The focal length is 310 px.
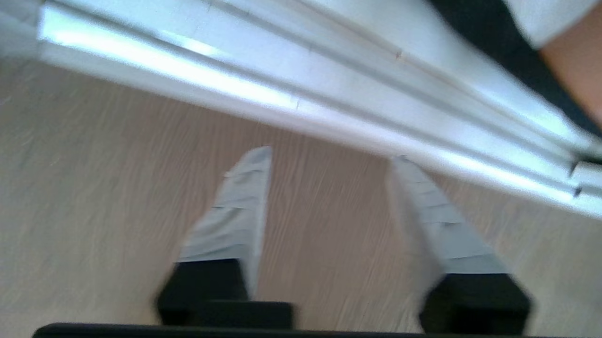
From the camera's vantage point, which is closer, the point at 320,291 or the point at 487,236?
the point at 320,291

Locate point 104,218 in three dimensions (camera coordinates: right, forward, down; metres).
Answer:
(-0.186, 0.291, 0.047)

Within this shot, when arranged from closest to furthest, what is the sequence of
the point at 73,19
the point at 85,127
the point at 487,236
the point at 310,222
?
the point at 73,19, the point at 85,127, the point at 310,222, the point at 487,236

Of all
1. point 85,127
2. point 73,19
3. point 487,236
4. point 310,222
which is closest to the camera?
point 73,19

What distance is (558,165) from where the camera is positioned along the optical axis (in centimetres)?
56.4

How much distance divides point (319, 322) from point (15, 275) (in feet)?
1.191

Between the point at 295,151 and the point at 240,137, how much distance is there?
71mm

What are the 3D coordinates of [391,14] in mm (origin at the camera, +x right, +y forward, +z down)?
(87, 302, -150)

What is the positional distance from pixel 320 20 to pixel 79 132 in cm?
23.4

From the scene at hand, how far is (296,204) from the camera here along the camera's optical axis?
39.3cm

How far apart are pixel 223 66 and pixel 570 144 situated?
0.618m

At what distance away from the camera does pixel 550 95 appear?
0.313 metres

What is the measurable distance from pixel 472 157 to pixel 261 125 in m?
0.306

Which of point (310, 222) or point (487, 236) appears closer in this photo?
point (310, 222)

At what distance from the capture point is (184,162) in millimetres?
315

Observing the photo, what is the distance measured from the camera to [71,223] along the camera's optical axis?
0.279 meters

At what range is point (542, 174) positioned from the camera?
0.550m

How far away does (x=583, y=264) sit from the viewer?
37.83 inches

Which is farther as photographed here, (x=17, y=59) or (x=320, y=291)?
(x=320, y=291)

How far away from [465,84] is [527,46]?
121mm

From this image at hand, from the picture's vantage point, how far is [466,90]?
39.3cm

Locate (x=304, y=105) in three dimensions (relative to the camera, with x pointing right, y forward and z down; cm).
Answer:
(0.3, 29.3, -6.0)

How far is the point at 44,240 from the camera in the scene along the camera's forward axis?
27.1 cm
